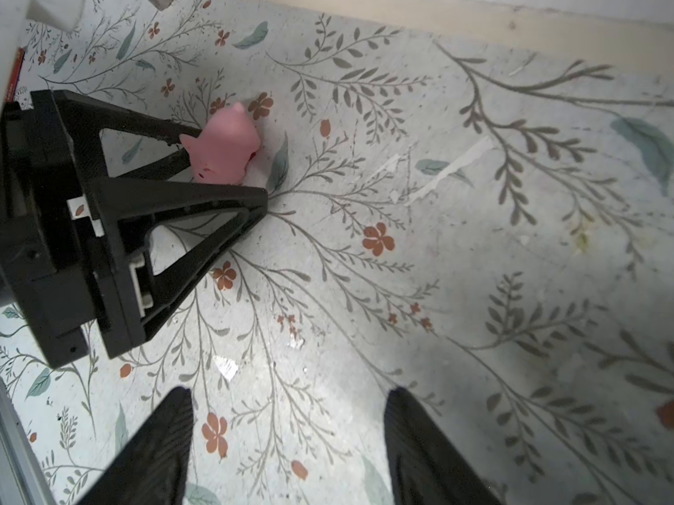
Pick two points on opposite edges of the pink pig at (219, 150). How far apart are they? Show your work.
Physical size ~ 4.0 cm
Endpoints: (190, 165), (257, 132)
Size in pixels = sqrt((257 - 190)**2 + (165 - 132)**2) = 75 px
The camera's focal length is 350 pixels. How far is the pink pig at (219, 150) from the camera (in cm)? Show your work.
Distance = focal length * physical size / size in pixels = 350 * 4.0 / 75 = 18.7 cm
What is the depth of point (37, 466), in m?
0.240
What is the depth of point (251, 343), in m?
0.177
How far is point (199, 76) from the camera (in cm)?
24.5
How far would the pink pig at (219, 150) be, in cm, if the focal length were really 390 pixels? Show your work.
Distance = focal length * physical size / size in pixels = 390 * 4.0 / 75 = 20.8 cm
